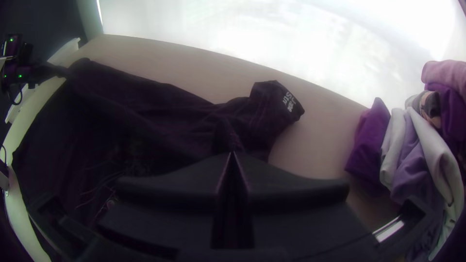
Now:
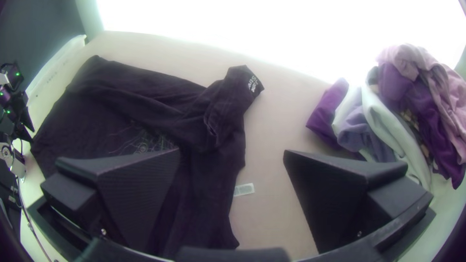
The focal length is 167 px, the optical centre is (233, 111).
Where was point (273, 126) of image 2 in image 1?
[303, 169]
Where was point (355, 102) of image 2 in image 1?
[408, 138]
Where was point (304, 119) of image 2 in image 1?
[340, 157]
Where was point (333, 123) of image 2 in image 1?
[383, 169]
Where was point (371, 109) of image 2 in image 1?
[441, 157]
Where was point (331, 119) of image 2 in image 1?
[378, 162]
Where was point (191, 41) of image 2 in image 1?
[197, 47]
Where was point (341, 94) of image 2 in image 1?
[384, 124]
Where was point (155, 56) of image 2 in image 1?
[151, 62]
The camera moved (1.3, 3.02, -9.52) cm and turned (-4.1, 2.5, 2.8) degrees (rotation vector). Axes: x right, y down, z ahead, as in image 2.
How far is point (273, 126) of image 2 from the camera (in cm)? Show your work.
Same point in image 1: (303, 169)
Lens distortion: too large to triangulate
Estimated depth ~ 29.9 cm
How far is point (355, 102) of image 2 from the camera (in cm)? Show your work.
Same point in image 1: (408, 138)
Lens distortion: too large to triangulate
Estimated depth ~ 22.1 cm
